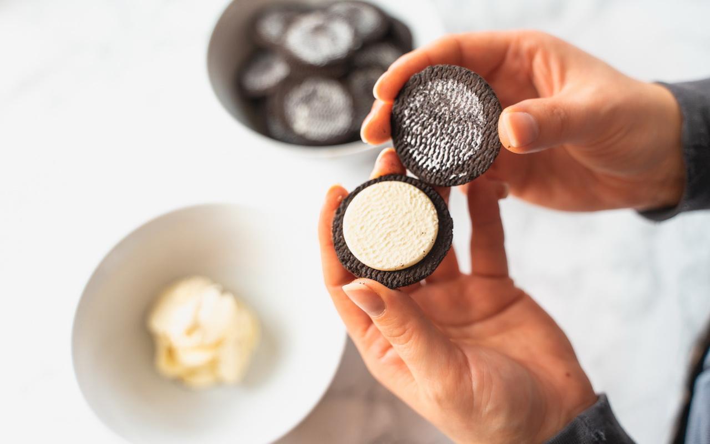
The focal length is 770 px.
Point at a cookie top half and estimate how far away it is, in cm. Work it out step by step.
Location: (446, 124)
Opposite edges: (441, 65), (450, 185)
Span in pixels = √((450 - 441)² + (185 - 65)²) = 120 px
Actual span ≈ 4.5 cm
Distance from the camera = focal length · actual span / span in pixels = 770 · 4.5 / 120 = 28.9 cm
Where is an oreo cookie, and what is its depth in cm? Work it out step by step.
Location: (392, 230)
Opposite edges: (334, 240), (451, 222)
Span in pixels = √((451 - 334)² + (240 - 222)²) = 118 px
Actual span ≈ 4.5 cm
Distance from the camera = focal length · actual span / span in pixels = 770 · 4.5 / 118 = 29.4 cm
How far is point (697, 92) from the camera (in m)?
0.349
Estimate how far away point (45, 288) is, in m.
0.368
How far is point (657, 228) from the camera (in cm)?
40.9
